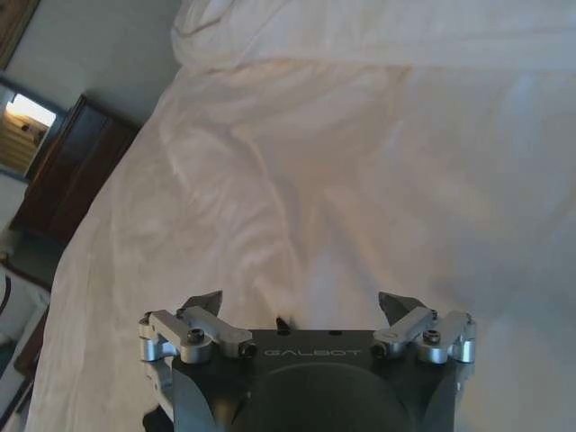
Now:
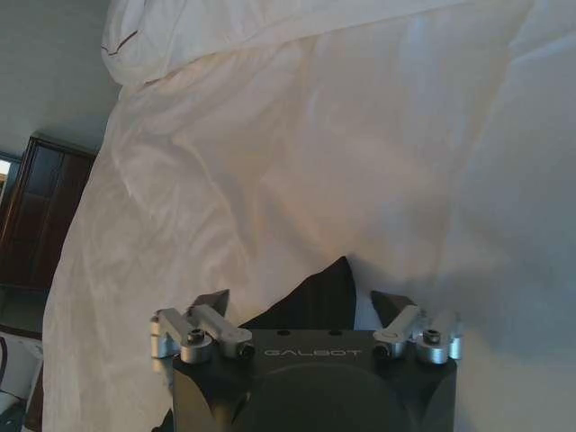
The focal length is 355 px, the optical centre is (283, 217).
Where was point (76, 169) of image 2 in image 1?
[115, 134]
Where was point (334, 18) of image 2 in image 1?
[434, 55]
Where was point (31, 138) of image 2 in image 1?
[82, 96]
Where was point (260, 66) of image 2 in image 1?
[339, 81]
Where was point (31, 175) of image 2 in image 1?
[73, 130]
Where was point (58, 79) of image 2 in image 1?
[119, 46]
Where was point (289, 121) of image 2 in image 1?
[364, 143]
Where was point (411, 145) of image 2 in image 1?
[497, 196]
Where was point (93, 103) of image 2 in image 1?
[145, 76]
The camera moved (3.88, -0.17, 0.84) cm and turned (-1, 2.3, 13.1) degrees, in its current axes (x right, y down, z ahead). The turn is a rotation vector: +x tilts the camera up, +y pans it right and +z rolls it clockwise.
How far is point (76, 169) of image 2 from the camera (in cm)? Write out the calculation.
Same point in image 1: (115, 134)
Lens distortion: small
Without the rotation = (115, 134) rotated by (1, -2.3, -13.1) degrees = (81, 169)
Shift in x = 81 - 76 = 5 px, too small to triangulate
Depth by eye ~ 254.0 cm
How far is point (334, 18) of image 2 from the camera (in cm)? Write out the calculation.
Same point in image 1: (434, 55)
Lens distortion: small
Without the rotation = (434, 55) rotated by (1, -2.3, -13.1) degrees = (378, 21)
Shift in x = 378 - 334 = 44 px
Pixels from centre = 378 - 283 = 95 px
Depth = (focal length * move right - pixels from centre * move ahead) / shift = (355 * 3.88 - 95 * 0.84) / 44 = (1377.4 - 79.8) / 44 = 1297.6 / 44 = 29.5 cm
